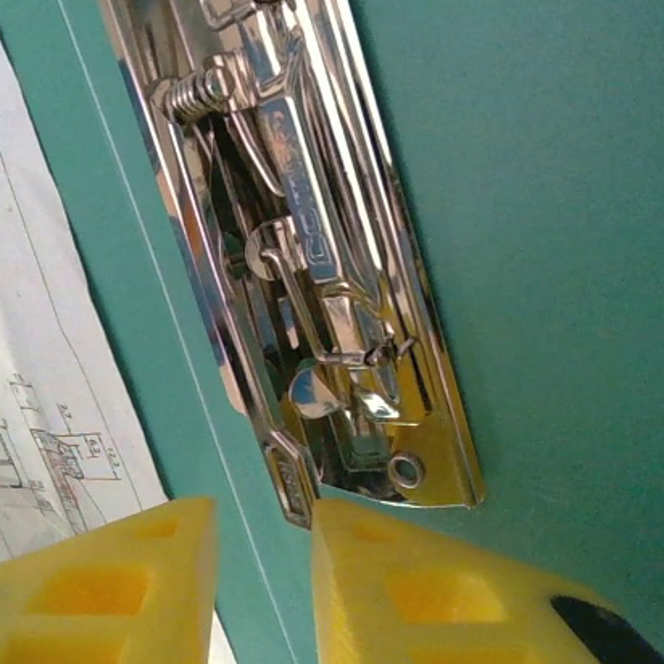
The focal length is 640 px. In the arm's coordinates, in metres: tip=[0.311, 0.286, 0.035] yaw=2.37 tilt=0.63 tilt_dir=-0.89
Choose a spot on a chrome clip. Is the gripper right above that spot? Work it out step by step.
Chrome clip: at (232, 28)
Spot straight below the gripper: (319, 475)
Gap right in the image ≈ -0.017 m
Gap up in the image ≈ 0.069 m
Image right, in the arm's axes = (cos(yaw), sin(yaw)) = (cos(2.37), sin(2.37)) = (-0.717, 0.697)
Image up, in the arm's axes = (-sin(yaw), cos(yaw)) = (-0.697, -0.717)
Move = gap right × image right + gap up × image up = -0.017 × (-0.717, 0.697) + 0.069 × (-0.697, -0.717) = (-0.036, -0.061) m
Target = tip + move = (0.311, 0.286) + (-0.036, -0.061) = (0.275, 0.225) m
Length of the move = √((-0.036)² + (-0.061)²) = 0.071 m
Lined up (within 0.02 m)? 0.071 ≥ 0.02, so no
